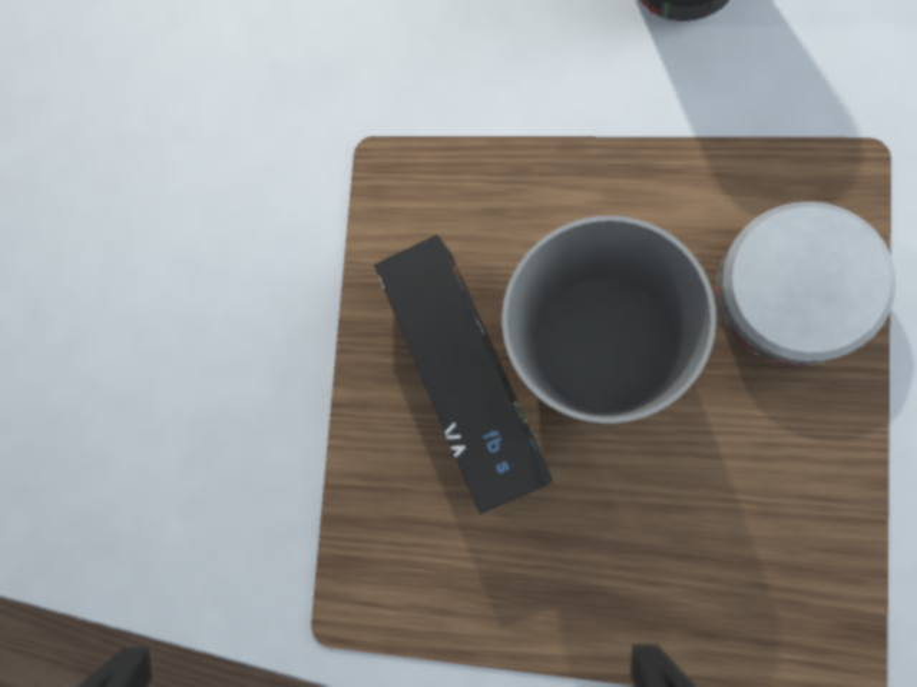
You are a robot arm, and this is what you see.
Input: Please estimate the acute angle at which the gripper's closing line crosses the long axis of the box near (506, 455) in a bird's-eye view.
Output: 67°
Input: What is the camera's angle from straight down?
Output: 12°
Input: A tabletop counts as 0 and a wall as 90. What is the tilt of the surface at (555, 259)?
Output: 87°
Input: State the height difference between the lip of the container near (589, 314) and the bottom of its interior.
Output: 10 cm
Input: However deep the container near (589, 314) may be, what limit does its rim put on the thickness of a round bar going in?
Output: 9 cm
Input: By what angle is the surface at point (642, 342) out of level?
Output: 0°
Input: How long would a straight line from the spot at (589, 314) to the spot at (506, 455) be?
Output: 10 cm
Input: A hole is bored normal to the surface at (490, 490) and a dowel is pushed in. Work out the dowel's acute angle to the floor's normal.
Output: 0°
